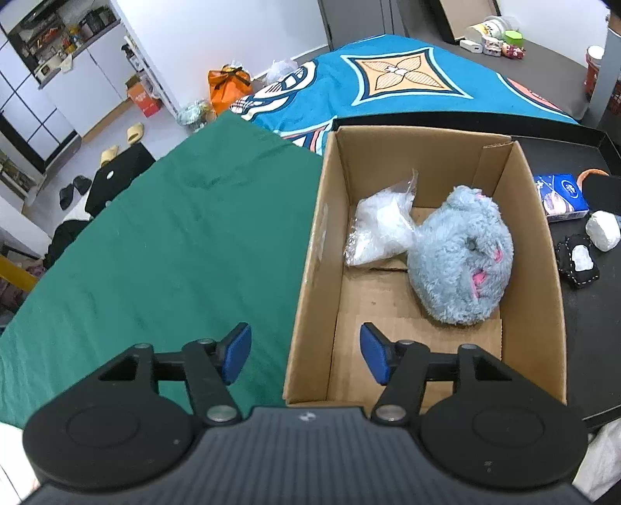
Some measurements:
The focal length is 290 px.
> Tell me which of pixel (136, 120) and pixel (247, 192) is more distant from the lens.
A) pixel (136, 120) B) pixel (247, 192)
A)
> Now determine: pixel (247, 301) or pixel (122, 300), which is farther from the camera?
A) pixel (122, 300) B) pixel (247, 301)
A)
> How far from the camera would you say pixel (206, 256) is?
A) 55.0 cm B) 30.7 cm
B)
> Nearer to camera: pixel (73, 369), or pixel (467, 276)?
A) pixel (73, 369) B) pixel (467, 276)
B)
